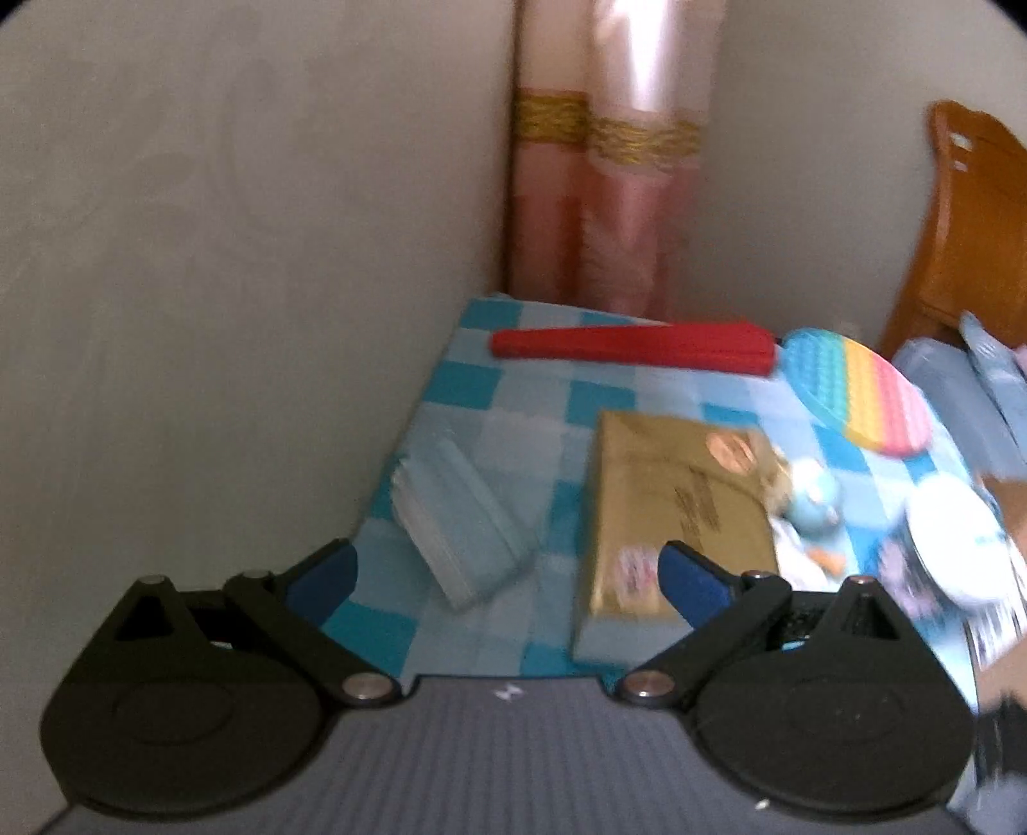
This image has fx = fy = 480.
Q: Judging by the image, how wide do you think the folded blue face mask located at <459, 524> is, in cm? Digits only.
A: 5.0
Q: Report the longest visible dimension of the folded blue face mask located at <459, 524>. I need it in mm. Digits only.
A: 92
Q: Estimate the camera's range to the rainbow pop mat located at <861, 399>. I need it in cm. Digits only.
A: 38.9
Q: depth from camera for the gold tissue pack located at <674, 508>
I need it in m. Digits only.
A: 0.219
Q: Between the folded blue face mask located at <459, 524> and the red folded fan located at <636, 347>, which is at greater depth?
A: red folded fan
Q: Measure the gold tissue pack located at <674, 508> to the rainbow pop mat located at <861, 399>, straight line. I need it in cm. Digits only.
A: 33.3
